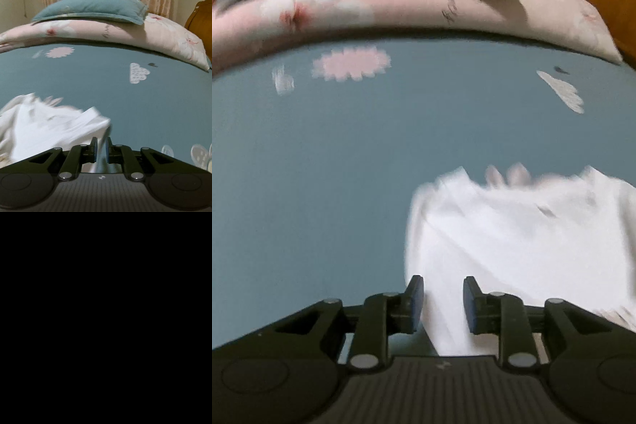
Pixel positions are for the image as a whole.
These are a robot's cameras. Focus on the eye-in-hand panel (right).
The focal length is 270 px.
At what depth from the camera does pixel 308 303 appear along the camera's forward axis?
201 mm

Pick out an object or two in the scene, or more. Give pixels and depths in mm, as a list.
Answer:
- white T-shirt (535, 235): 240 mm
- blue-green bedsheet (302, 177): 274 mm

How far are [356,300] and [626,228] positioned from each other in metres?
0.288

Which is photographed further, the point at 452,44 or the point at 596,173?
the point at 452,44

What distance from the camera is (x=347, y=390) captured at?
0.156ft

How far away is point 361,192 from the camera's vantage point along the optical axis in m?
0.266

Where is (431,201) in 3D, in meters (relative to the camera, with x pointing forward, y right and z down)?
(0.256, 0.007, -0.010)

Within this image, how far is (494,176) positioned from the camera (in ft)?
0.940

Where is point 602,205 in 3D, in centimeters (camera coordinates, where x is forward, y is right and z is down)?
(26.0, 20.5, -0.9)

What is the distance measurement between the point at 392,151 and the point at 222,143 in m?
0.269

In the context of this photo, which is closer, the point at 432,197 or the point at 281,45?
the point at 432,197

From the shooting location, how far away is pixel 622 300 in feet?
0.622

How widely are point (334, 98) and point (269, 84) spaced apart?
0.175 metres

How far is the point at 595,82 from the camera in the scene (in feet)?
1.563

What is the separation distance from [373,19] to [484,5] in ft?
0.816

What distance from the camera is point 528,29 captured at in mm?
517

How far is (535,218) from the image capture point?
25.4 centimetres

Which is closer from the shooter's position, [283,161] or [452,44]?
[283,161]
